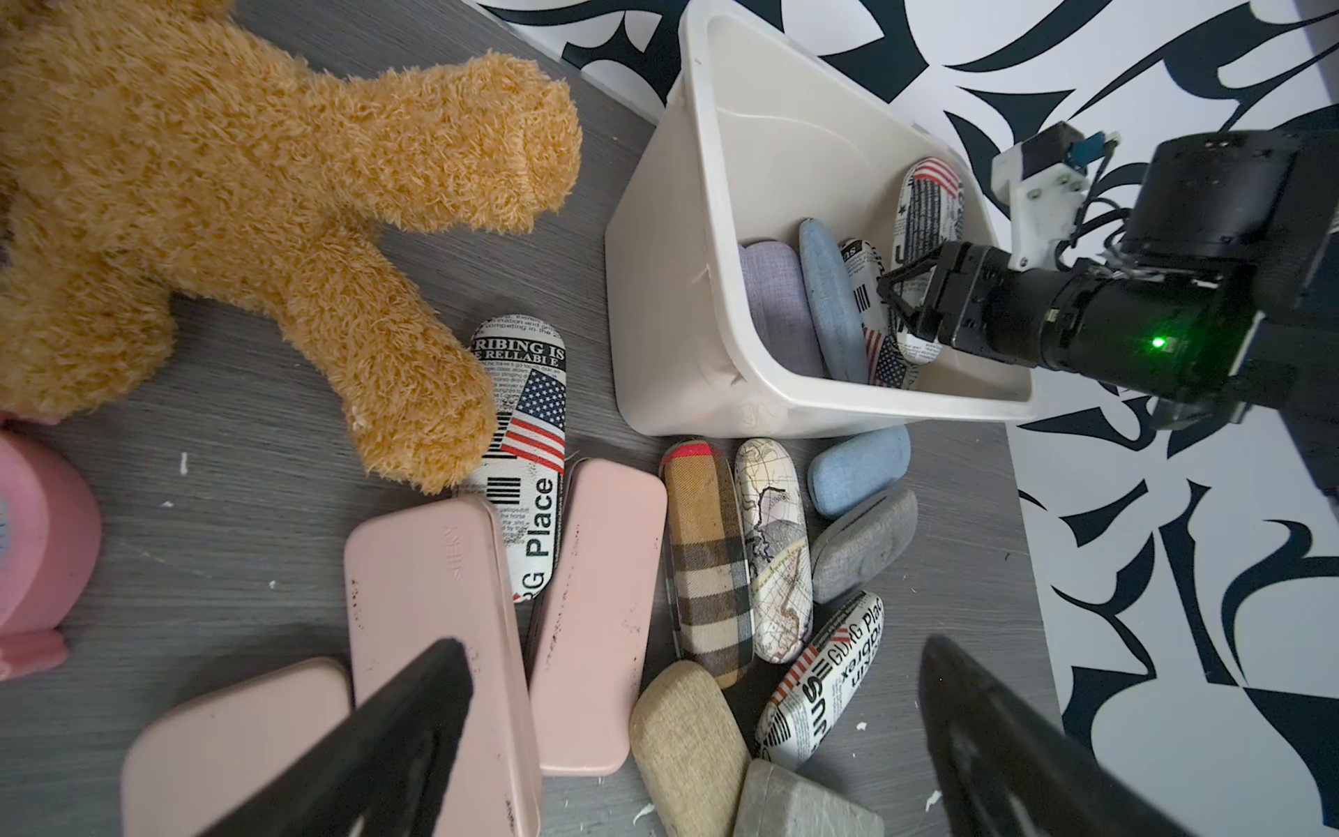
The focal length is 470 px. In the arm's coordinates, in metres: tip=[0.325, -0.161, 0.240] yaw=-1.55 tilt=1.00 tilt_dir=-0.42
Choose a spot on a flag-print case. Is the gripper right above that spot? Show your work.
Flag-print case: pixel (528, 449)
Where the gripper would land: (488, 635)
Gap right in the picture ≈ 0.013 m
Gap up in the picture ≈ 0.093 m
Picture right, in the arm's axes = (cos(yaw), sin(yaw)) = (cos(-1.55), sin(-1.55)) = (0.021, -1.000)
Picture up, in the arm's axes = (-sin(yaw), cos(yaw)) = (1.000, 0.021)
Move = gap right * picture right + gap up * picture up = 0.013 * (0.021, -1.000) + 0.093 * (1.000, 0.021) = (0.093, -0.011) m
Target = tip + move = (0.325, -0.161) + (0.093, -0.011) = (0.418, -0.172) m
Length of the move = sqrt(0.093^2 + (-0.011)^2) = 0.094 m
Lined up (within 0.02 m)? 0.094 >= 0.02, so no
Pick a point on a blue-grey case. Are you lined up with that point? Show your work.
Blue-grey case: pixel (830, 305)
Where the gripper would land: (488, 635)
Gap right in the picture ≈ 0.219 m
Gap up in the picture ≈ 0.223 m
Picture right, in the arm's axes = (cos(yaw), sin(yaw)) = (cos(-1.55), sin(-1.55)) = (0.021, -1.000)
Picture up, in the arm's axes = (-sin(yaw), cos(yaw)) = (1.000, 0.021)
Move = gap right * picture right + gap up * picture up = 0.219 * (0.021, -1.000) + 0.223 * (1.000, 0.021) = (0.228, -0.214) m
Target = tip + move = (0.325, -0.161) + (0.228, -0.214) = (0.553, -0.375) m
Length of the move = sqrt(0.228^2 + (-0.214)^2) = 0.313 m
Lined up (within 0.02 m)? 0.313 >= 0.02, so no
